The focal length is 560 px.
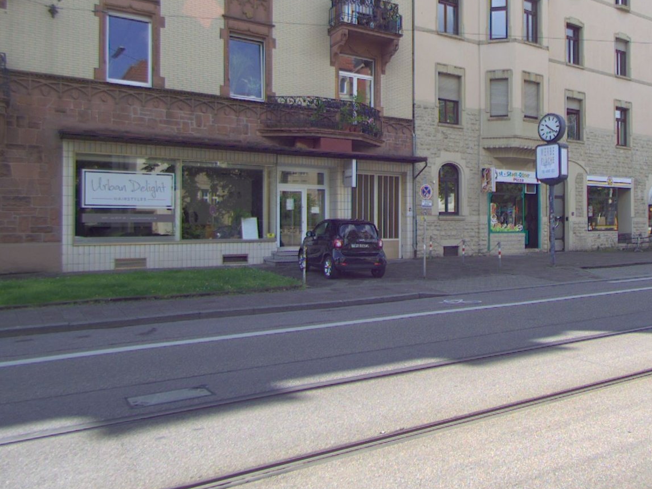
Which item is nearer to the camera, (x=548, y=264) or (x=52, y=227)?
(x=52, y=227)

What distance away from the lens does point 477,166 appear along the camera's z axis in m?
22.4

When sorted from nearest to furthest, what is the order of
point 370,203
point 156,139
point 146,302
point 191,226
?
point 146,302
point 156,139
point 370,203
point 191,226

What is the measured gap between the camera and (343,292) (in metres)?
12.3

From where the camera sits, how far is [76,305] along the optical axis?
10.4 metres

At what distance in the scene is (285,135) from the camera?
737 inches

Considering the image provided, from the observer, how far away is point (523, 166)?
77.2ft

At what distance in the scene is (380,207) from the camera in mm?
20766

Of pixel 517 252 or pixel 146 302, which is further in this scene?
pixel 517 252

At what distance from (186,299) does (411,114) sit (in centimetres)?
1291

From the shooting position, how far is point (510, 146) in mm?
22236

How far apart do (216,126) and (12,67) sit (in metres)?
5.28

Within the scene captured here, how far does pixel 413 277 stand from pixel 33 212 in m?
10.0

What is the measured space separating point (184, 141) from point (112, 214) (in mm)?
2796

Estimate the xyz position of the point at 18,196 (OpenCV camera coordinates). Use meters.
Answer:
(-7.81, -1.20, 15.47)

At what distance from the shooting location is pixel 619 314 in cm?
858

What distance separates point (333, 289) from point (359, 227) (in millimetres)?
2906

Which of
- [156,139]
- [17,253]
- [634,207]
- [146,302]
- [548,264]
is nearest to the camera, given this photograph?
[146,302]

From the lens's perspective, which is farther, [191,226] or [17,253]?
[191,226]

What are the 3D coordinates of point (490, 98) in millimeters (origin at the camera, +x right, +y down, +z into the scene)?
(6802, -5762, 22274)

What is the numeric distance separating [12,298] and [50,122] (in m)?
6.87

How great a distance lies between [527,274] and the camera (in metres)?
16.1

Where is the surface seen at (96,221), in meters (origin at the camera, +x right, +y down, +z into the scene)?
(-7.39, -0.75, 19.40)
